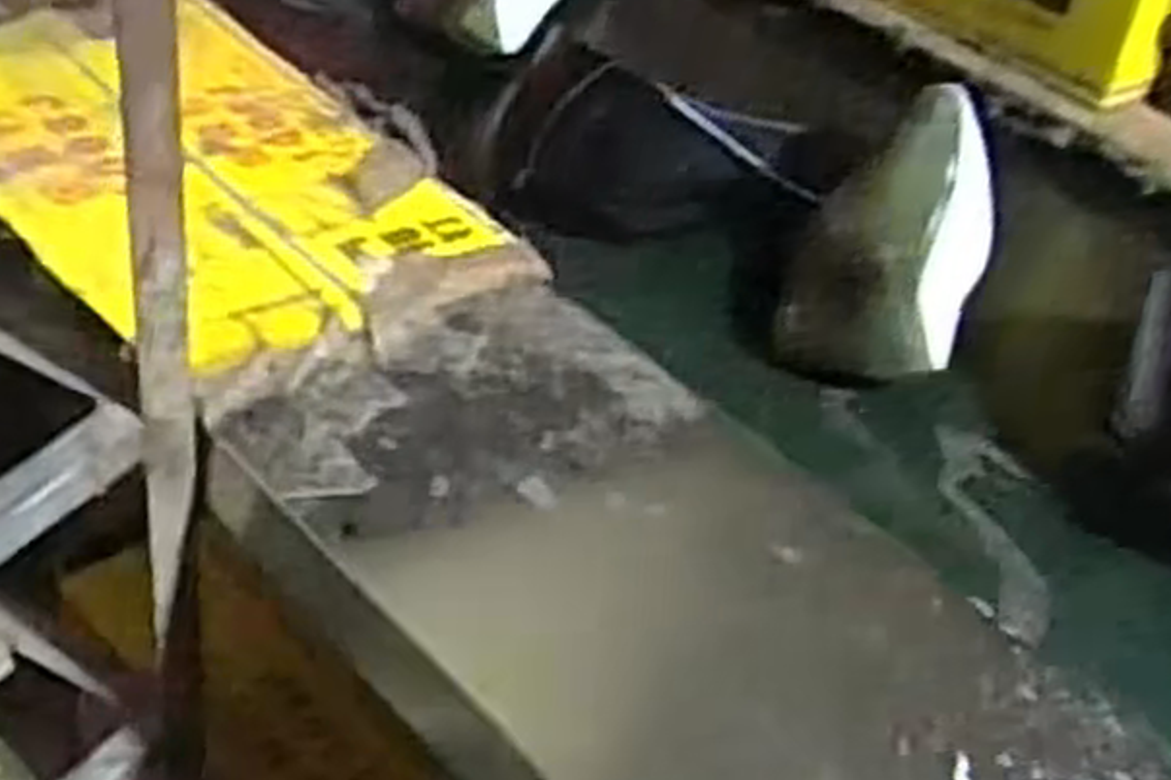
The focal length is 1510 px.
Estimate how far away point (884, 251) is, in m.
0.801
